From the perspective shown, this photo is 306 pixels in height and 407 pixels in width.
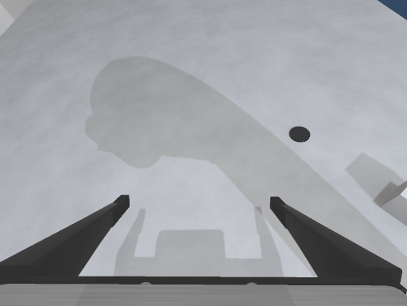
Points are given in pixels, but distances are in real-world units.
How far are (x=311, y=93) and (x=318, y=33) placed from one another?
0.498 feet

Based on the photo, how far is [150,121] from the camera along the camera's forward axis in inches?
11.81

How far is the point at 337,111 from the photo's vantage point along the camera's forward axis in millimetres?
256

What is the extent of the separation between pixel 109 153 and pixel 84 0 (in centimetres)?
65.5

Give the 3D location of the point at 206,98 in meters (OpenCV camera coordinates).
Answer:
(0.004, -0.082, 0.308)

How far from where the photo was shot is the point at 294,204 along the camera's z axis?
20.2cm

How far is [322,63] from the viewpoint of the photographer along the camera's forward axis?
12.18 inches

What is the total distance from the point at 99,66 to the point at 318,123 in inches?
16.03

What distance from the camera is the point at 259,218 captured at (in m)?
0.20

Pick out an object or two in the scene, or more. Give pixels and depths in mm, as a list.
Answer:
- coin [300,134]: 244 mm

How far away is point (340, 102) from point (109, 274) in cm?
32.7

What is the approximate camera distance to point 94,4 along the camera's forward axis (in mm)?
613

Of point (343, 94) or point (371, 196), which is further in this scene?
point (343, 94)

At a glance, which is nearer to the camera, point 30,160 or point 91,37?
point 30,160

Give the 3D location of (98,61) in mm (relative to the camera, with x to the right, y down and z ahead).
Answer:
(-216, -190, 423)

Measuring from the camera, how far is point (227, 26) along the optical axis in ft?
1.36

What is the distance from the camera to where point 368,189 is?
0.652ft

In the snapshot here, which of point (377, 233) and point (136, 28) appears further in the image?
point (136, 28)
